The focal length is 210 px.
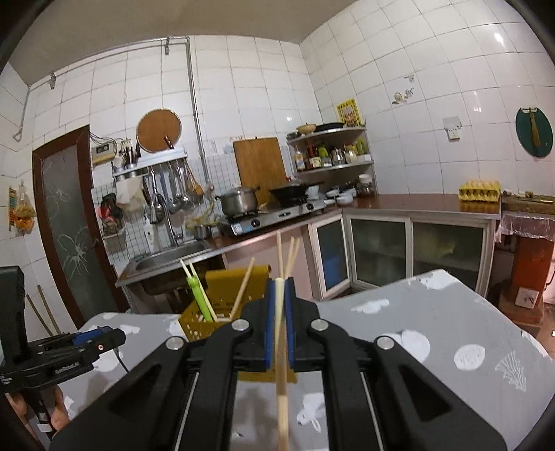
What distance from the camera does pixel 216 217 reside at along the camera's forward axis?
165.0 centimetres

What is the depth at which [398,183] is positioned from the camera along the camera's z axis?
1603 mm

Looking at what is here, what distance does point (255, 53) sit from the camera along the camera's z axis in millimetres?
1664

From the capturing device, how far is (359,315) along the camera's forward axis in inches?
14.48

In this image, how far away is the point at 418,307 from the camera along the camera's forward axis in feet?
1.095

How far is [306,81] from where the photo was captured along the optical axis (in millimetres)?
1989

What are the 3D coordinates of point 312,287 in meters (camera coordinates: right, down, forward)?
(0.253, 0.444, 1.530)

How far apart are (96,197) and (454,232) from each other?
233.0cm

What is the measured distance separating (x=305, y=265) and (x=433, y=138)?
138.0 cm

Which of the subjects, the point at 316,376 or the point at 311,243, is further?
the point at 311,243

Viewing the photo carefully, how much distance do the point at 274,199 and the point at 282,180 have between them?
0.227 m

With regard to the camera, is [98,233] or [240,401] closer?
[240,401]

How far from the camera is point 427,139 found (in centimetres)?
123.7

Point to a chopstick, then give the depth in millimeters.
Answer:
(282, 382), 91 millimeters

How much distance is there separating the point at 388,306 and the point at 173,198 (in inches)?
58.55

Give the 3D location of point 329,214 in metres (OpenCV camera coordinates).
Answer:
(0.355, -0.095, 1.466)

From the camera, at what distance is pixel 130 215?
131.1 cm

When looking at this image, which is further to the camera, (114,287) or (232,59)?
(232,59)
